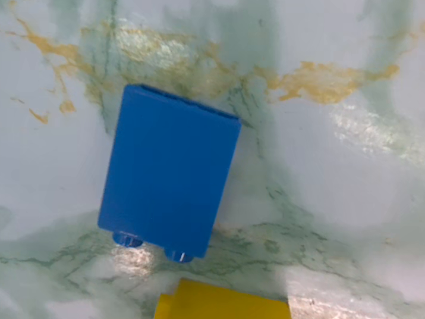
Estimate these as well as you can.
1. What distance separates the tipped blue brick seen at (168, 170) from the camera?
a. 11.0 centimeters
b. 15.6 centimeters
a
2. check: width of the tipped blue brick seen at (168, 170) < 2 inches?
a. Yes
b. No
a
